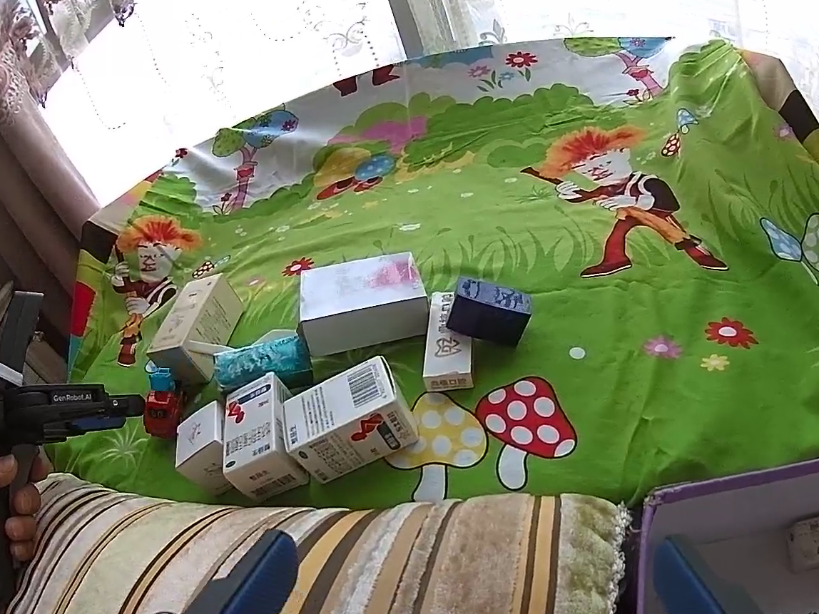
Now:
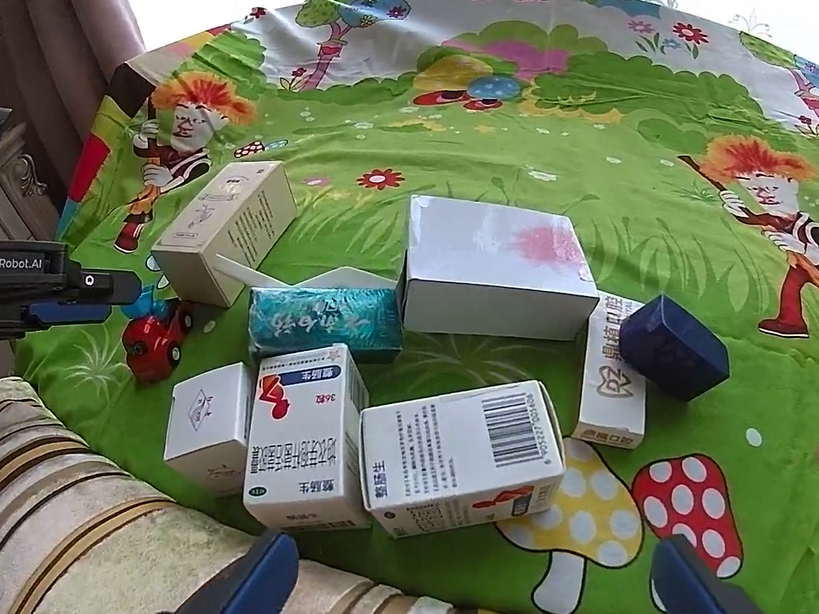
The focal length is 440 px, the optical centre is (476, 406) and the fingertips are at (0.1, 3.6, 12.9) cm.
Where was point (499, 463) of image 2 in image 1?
[357, 405]
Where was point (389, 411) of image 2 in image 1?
[297, 398]
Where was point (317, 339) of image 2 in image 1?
[257, 374]
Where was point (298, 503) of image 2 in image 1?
[252, 462]
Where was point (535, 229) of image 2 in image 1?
[384, 267]
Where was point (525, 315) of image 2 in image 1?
[382, 324]
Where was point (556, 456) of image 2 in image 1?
[389, 391]
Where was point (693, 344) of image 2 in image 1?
[497, 303]
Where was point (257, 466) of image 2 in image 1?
[229, 451]
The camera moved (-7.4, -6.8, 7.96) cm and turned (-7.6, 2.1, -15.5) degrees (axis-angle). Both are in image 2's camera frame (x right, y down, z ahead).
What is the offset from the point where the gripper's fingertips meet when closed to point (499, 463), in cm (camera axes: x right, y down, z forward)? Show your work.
In image 1: (357, 405)
Lens distortion: small
Without the rotation = (357, 405) rotated by (7.6, -2.1, 15.5) degrees = (351, 312)
Parallax in y = 312 − 463 = -151 px
Pixels from centre = 312 − 406 = -94 px
Depth = (focal length × move down − pixels from centre × move ahead) / parallax = (440 × (-6.8) − (-94) × 7.96) / (-151) = (-2992 − (-748.24)) / (-151) = -2243.76 / (-151) = 14.9 cm
Right of the camera = (x − centre x) × depth / focal length = (499 − 476) × 14.9 / 440 = 0.8 cm
Down from the camera = (y − centre y) × depth / focal length = (463 − 406) × 14.9 / 440 = 1.9 cm
From the fingertips = (right, down, depth) − fingertips = (0.8, 1.9, 14.9) − (0.1, 3.6, 12.9) = (0.7, -1.7, 2.0) cm
Between the fingers? no
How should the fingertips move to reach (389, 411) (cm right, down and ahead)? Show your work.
In image 1: (297, 398)
Lens distortion: small
Without the rotation = (297, 398) rotated by (7.6, -2.1, 15.5) degrees = (292, 287)
Parallax in y = 287 − 411 = -124 px
Pixels from centre = 287 − 406 = -119 px
Depth = (focal length × move down − pixels from centre × move ahead) / parallax = (440 × (-6.8) − (-119) × 7.96) / (-124) = (-2992 − (-947.24)) / (-124) = -2044.76 / (-124) = 16.5 cm
Right of the camera = (x − centre x) × depth / focal length = (389 − 476) × 16.5 / 440 = -3.3 cm
Down from the camera = (y − centre y) × depth / focal length = (411 − 406) × 16.5 / 440 = 0.2 cm
From the fingertips = (right, down, depth) − fingertips = (-3.3, 0.2, 16.5) − (0.1, 3.6, 12.9) = (-3.4, -3.4, 3.6) cm
Between the fingers? no
